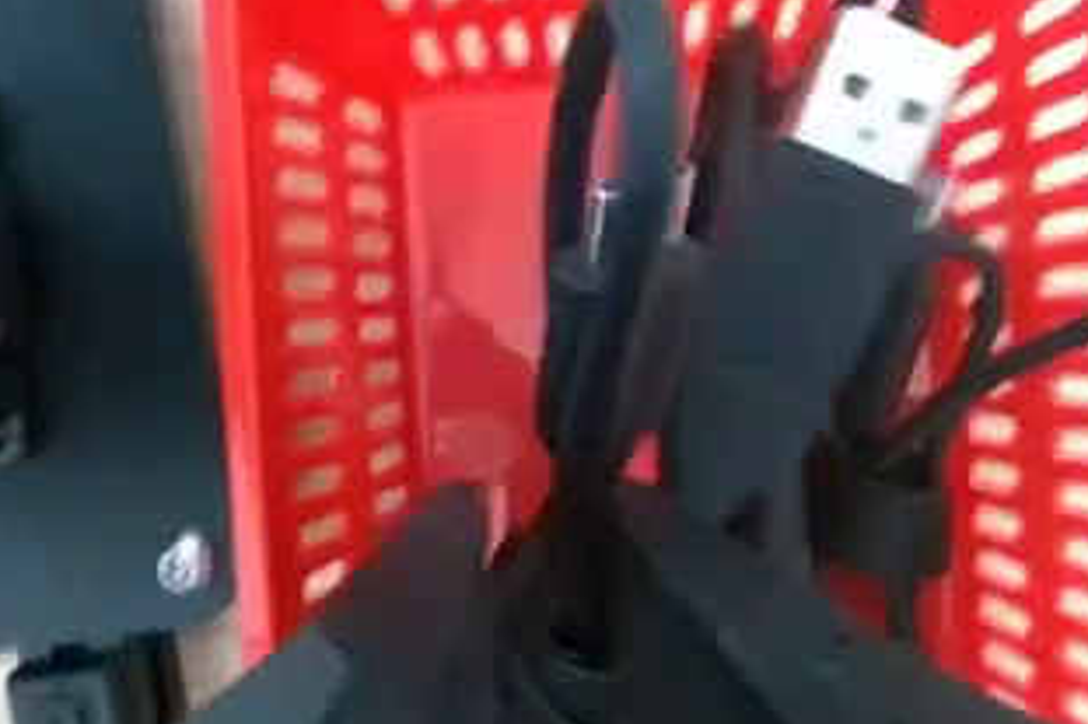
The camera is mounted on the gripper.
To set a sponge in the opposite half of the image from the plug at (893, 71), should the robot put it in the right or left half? left
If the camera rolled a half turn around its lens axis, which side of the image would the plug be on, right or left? left
